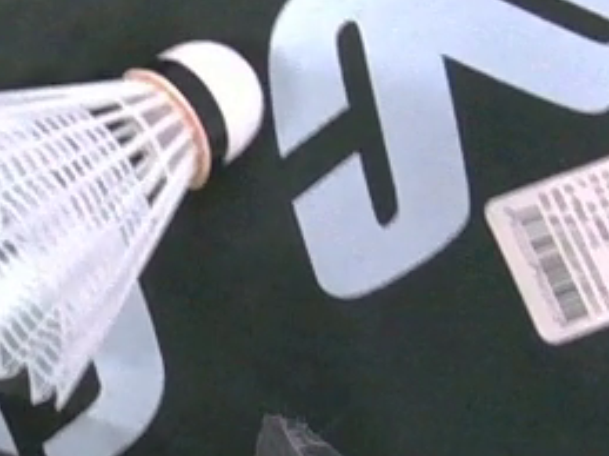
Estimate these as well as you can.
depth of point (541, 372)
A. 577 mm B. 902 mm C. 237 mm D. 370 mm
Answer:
C
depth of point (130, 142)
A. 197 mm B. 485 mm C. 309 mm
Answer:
A
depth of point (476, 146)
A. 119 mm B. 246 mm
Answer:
B
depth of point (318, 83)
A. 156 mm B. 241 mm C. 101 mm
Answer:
B
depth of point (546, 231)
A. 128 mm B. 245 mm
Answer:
B
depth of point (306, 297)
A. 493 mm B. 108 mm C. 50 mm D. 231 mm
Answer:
D
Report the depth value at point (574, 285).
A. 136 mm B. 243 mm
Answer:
B
